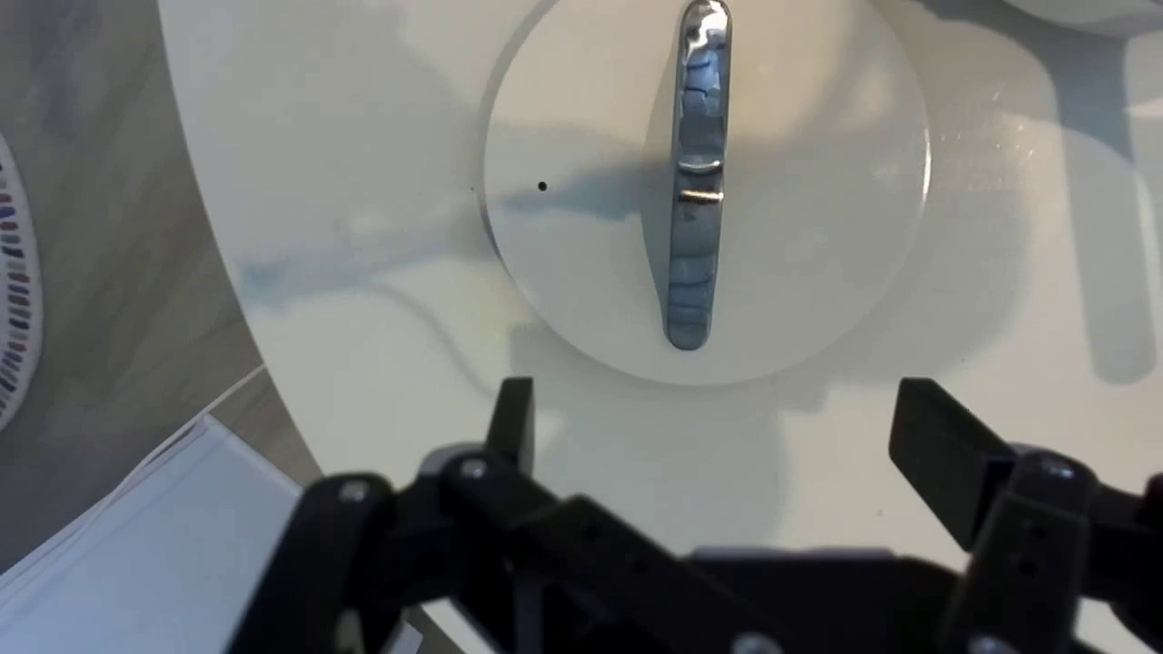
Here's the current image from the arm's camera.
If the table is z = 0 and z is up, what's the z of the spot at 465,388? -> 0.0 inches.
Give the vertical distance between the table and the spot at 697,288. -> 0.8 inches.
